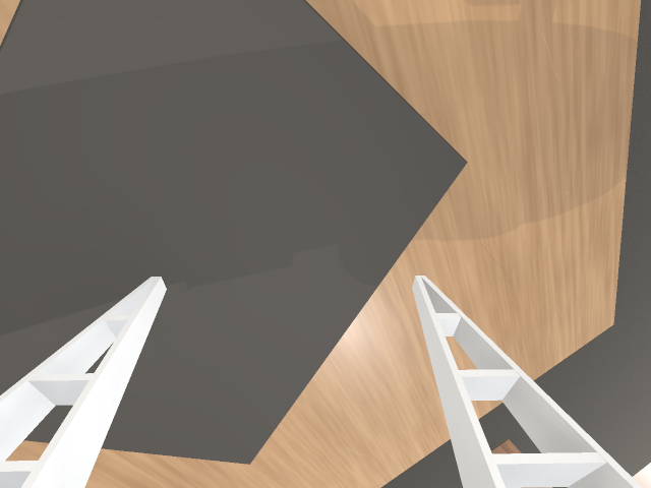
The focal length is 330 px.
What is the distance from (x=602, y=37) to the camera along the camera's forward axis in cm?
19.0

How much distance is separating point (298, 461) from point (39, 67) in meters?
0.268

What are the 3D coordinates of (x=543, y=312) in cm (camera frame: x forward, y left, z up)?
(28.0, -18.7, -5.9)

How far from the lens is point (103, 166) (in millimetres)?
103

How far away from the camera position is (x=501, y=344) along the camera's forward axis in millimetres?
277

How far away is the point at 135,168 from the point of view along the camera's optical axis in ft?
0.349

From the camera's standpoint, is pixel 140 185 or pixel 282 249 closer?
pixel 140 185

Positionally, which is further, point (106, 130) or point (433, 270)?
point (433, 270)

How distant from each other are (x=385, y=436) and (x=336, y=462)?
0.044m

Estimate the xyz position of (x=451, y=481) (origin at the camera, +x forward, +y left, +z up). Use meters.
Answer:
(1.907, -0.733, -1.386)

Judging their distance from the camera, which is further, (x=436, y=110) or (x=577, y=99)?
(x=577, y=99)

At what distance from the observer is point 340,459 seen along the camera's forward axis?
26.1 centimetres

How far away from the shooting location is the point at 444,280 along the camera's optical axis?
0.730 ft

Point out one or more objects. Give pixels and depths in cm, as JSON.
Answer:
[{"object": "box", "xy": [201, 199], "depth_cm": 11.7}]

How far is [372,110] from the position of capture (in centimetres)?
12.6

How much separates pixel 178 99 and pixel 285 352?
11.5 centimetres

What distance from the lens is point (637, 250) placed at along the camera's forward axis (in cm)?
162.6
